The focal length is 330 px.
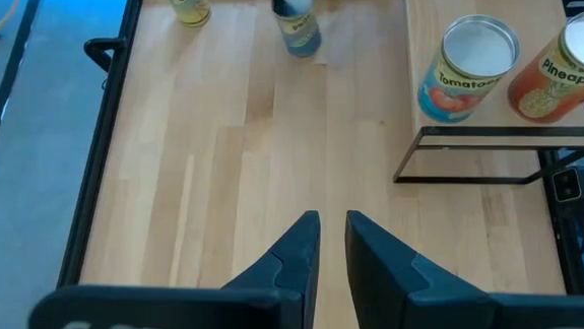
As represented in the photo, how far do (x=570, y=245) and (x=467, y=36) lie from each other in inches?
14.08

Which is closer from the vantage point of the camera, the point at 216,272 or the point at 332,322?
the point at 332,322

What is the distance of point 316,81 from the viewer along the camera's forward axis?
58.7cm

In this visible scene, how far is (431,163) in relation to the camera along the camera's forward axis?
517 millimetres

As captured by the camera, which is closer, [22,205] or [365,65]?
[365,65]

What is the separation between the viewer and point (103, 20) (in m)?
1.799

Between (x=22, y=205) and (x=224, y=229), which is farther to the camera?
(x=22, y=205)

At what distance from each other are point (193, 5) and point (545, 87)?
569 millimetres

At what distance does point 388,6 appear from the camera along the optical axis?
626 mm

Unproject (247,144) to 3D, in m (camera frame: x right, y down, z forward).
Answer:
(-0.075, -0.033, 0.560)

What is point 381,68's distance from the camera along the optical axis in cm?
58.3

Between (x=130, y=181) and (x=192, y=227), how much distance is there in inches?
5.51

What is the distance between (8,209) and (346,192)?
1.649m

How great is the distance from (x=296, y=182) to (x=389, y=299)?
46.5 cm

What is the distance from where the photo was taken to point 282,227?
1.667 feet

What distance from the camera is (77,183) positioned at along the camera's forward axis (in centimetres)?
147.4

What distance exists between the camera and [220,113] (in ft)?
1.918

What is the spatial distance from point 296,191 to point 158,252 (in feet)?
0.768

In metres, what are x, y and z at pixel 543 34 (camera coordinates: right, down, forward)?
(0.317, -0.164, 0.403)

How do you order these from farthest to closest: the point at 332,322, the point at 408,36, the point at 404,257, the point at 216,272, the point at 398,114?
the point at 398,114 → the point at 216,272 → the point at 332,322 → the point at 408,36 → the point at 404,257

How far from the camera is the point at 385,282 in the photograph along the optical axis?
67 mm

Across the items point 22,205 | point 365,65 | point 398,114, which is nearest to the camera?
point 398,114

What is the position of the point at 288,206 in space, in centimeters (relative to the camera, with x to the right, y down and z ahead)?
(-0.5, 6.6, 51.8)
